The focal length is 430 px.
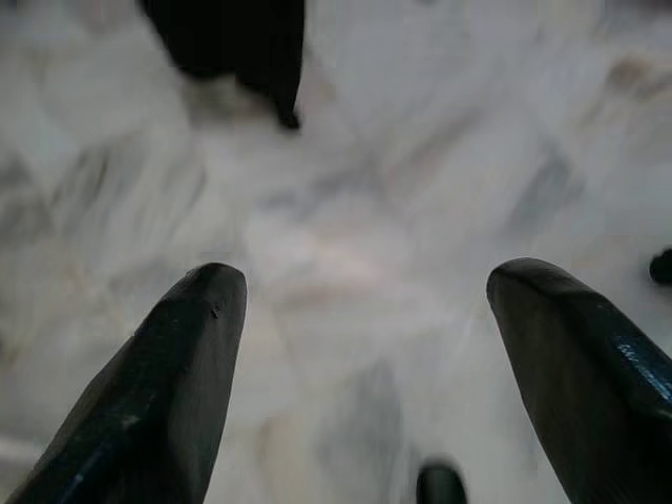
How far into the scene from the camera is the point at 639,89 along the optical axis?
0.835 meters

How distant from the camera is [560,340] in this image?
7.2 centimetres

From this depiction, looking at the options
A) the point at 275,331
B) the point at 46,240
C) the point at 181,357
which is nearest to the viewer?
the point at 181,357

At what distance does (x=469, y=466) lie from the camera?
0.619 metres

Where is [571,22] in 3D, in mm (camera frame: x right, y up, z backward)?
(476, 487, -896)

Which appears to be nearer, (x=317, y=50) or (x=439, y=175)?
(x=439, y=175)

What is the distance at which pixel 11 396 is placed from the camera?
2.601 feet

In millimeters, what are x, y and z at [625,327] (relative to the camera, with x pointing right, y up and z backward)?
(43, -11, -65)

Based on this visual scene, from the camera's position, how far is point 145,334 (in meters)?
0.066

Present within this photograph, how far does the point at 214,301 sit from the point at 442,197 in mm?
757

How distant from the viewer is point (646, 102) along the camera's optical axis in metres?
0.828

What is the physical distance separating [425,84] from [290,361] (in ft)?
1.985

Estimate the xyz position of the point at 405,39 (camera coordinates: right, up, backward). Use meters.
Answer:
(0.132, 0.464, -0.920)

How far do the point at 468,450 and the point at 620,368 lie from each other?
64.4cm

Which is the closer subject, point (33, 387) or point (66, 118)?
point (33, 387)

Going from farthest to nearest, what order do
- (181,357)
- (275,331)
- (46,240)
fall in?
1. (46,240)
2. (275,331)
3. (181,357)

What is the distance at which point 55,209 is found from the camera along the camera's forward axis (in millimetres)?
865

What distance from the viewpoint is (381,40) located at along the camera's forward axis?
926 mm

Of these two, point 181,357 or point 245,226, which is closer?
point 181,357

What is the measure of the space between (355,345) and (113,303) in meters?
0.463

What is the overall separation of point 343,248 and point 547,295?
2.303ft

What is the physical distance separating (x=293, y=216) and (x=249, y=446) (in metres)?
0.398

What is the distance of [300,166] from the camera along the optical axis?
836 mm
